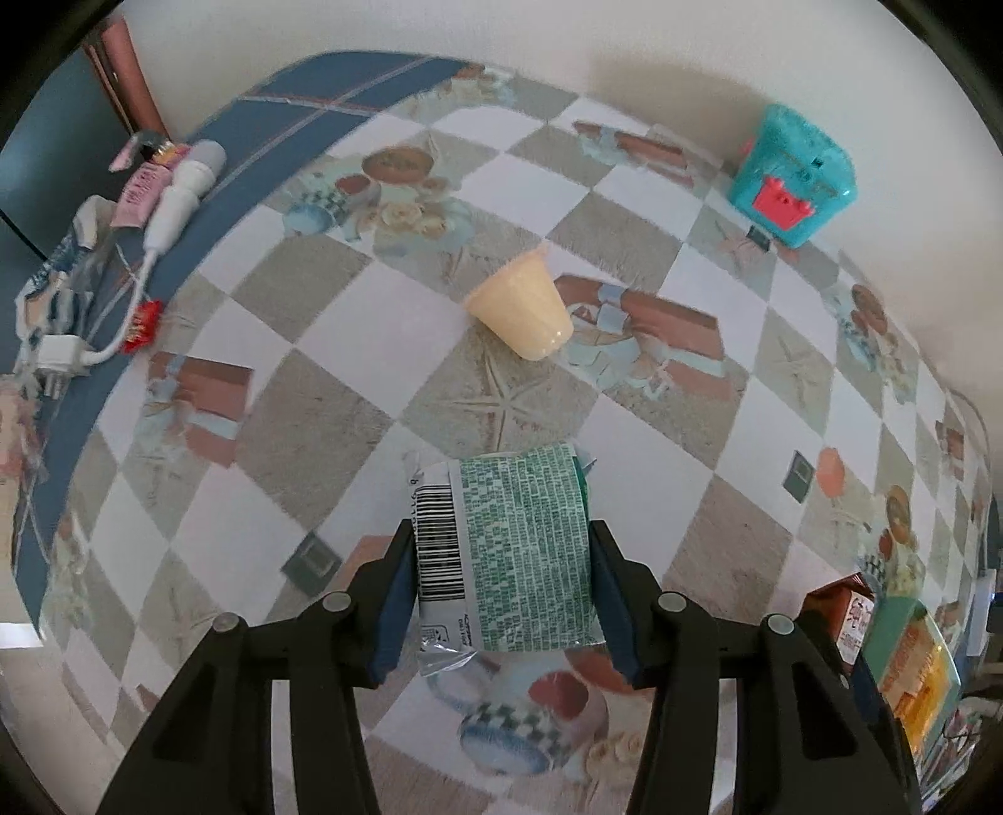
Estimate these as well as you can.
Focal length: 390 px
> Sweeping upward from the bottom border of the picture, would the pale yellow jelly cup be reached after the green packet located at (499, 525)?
yes
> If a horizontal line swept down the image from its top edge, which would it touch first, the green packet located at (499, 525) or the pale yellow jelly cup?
the pale yellow jelly cup
